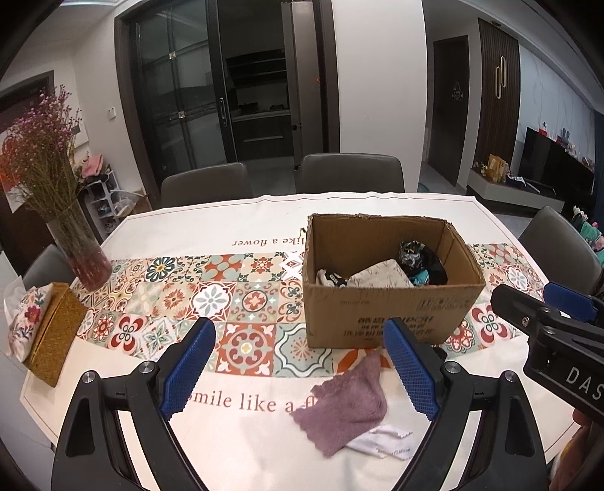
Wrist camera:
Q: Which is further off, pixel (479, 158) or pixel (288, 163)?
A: pixel (288, 163)
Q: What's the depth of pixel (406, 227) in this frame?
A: ~1.1 ft
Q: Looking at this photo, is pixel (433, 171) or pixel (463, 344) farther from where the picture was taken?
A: pixel (433, 171)
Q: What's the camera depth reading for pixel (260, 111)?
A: ~9.5 ft
